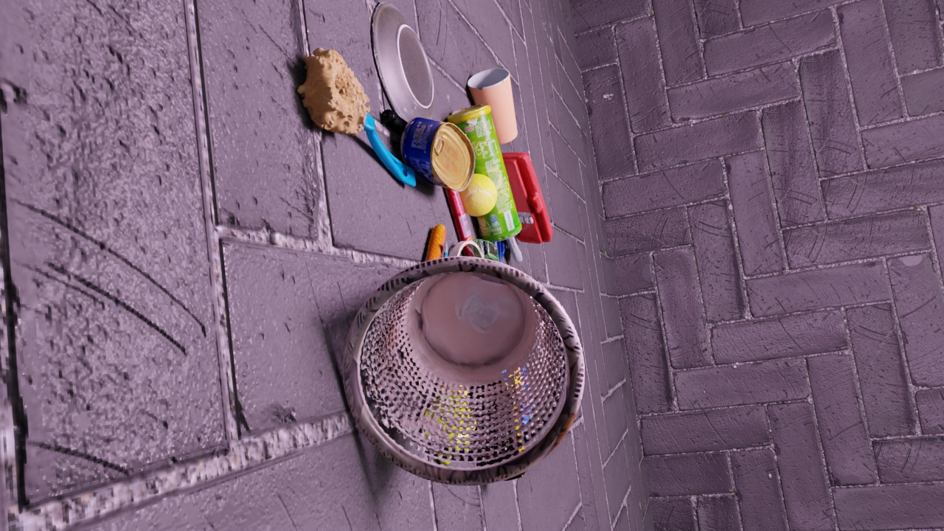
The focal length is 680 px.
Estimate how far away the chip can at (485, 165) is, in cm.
110.5
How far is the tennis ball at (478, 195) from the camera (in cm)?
104.7
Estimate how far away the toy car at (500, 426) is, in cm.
94.6
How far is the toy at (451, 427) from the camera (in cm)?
82.1
